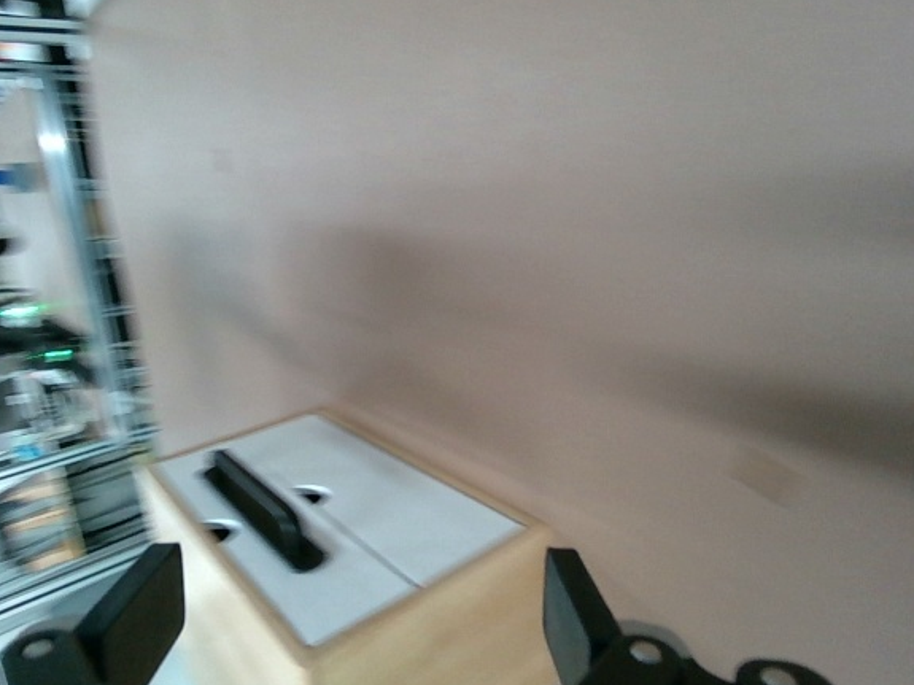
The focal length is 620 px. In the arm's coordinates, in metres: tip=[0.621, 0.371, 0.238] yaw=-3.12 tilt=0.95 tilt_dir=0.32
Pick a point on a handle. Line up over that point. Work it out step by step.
Handle: pixel (261, 506)
Where the gripper would land: (777, 350)
Offset right in the image ~ -0.273 m
Offset up in the image ~ -0.173 m
Image right, in the arm's axes = (cos(yaw), sin(yaw)) = (cos(-3.12), sin(-3.12)) = (-1.000, -0.022)
Image up, in the arm's axes = (-sin(yaw), cos(yaw)) = (0.022, -1.000)
Move = offset right * image right + offset up * image up = -0.273 * (-1.000, -0.022) + (-0.173) * (0.022, -1.000) = (0.269, 0.179) m
New position = tip + move = (0.621, 0.371) + (0.269, 0.179) = (0.890, 0.550) m
Distance to move = sqrt(0.269**2 + 0.179**2) = 0.323 m
Lined up already (within 0.02 m)? 0.323 >= 0.02, so no
